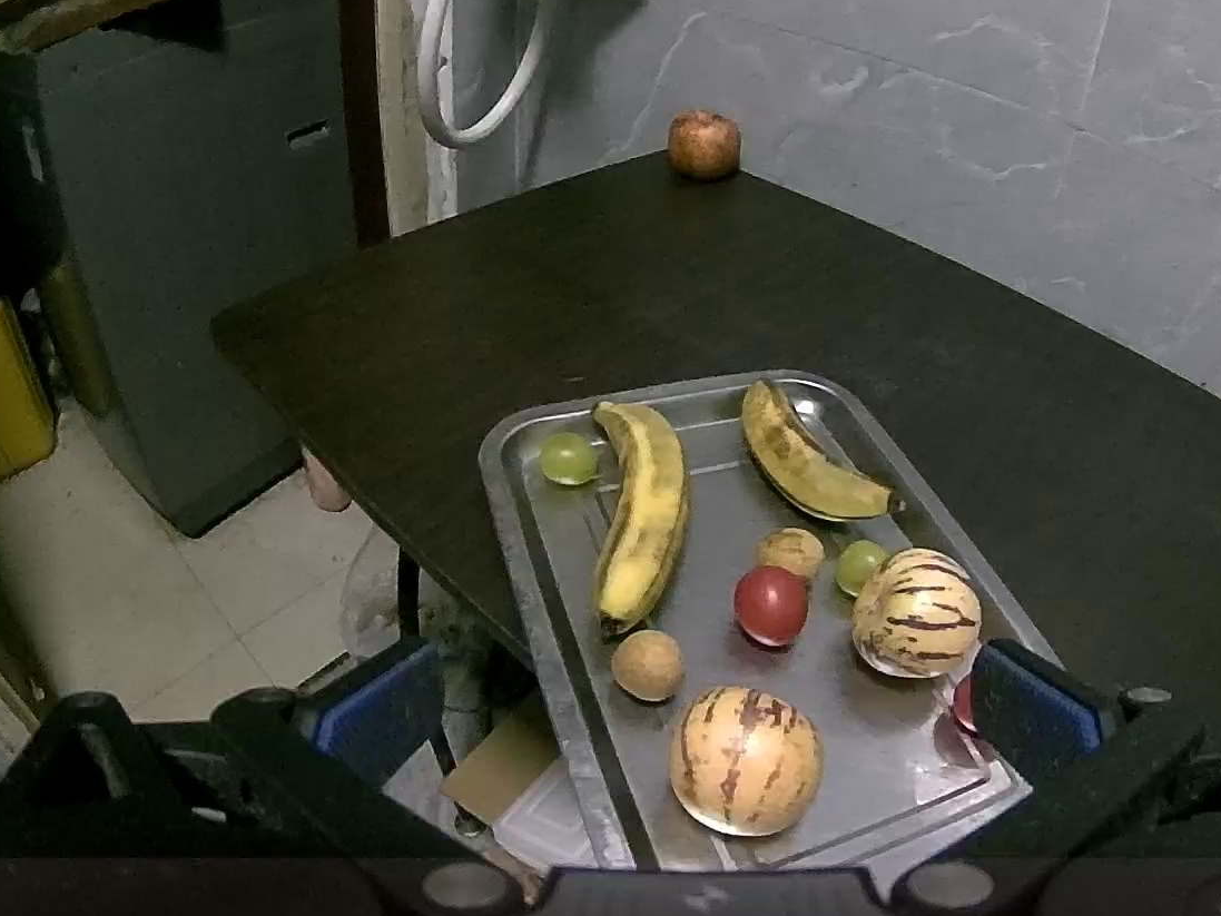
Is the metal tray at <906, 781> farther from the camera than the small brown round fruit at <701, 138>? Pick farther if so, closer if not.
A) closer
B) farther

A) closer

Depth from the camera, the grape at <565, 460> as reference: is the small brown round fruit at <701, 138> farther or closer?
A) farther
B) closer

A) farther

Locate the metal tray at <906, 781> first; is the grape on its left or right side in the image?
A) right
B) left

B) left

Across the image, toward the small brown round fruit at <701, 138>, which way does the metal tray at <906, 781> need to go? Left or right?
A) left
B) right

A) left

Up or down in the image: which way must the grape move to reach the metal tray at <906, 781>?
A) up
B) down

B) down

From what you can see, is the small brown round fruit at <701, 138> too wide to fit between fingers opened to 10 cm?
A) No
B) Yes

A) No

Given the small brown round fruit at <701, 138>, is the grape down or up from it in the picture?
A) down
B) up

A) down

